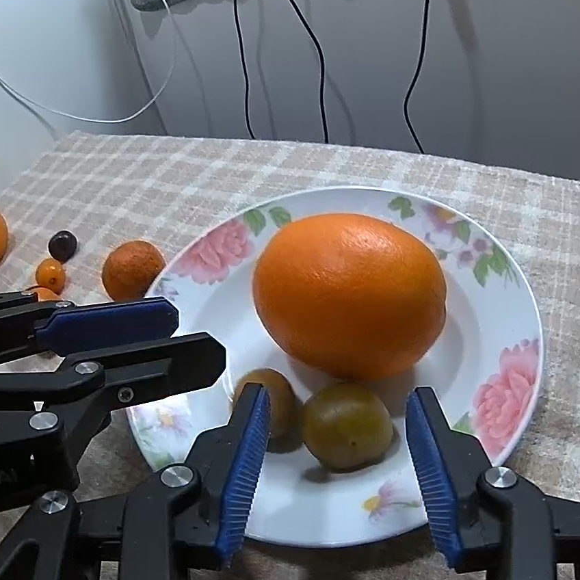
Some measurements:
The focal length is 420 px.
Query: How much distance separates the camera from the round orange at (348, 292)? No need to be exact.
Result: 6 in
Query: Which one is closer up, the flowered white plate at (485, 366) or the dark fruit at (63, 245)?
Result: the flowered white plate
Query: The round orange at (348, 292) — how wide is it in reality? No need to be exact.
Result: 3 in
